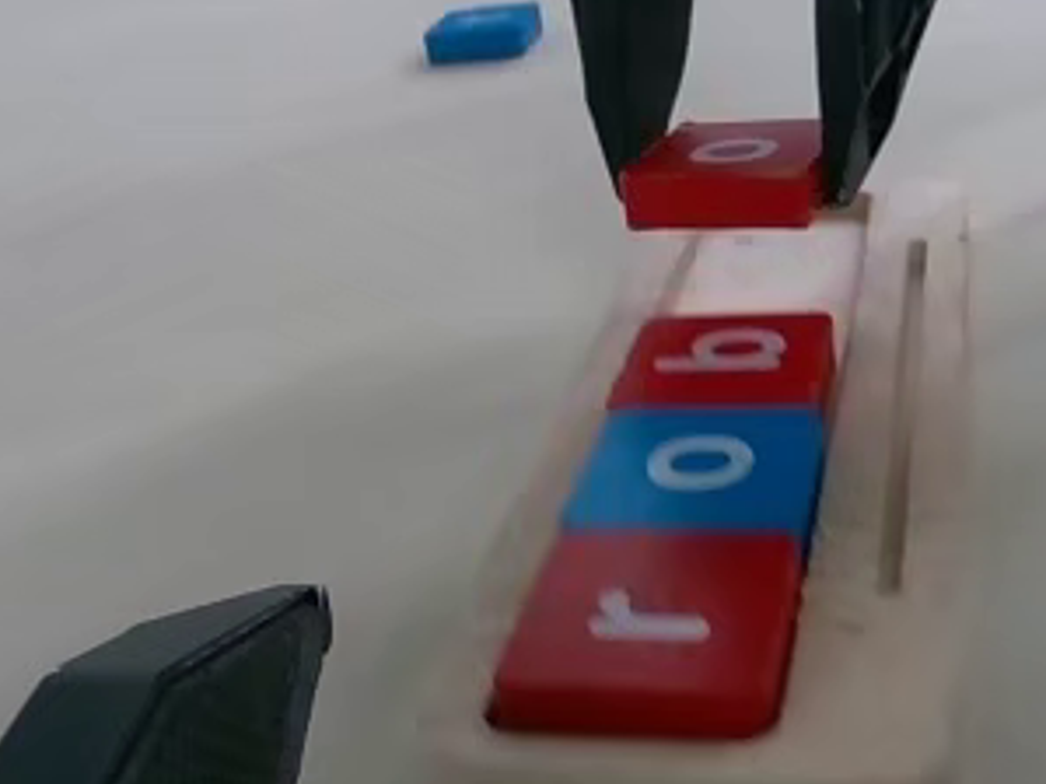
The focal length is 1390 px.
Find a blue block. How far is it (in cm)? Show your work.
Pixel: (669, 470)
Edges: (584, 465), (818, 476)
Size in the image = √((818 − 584)² + (476 − 465)²) = 234 px
Real size ≈ 3.0 cm
Distance = focal length × real size ÷ size in the image = 1390 × 3.0 ÷ 234 = 17.8 cm
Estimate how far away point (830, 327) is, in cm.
19.8
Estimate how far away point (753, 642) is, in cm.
14.6
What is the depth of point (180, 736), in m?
0.07
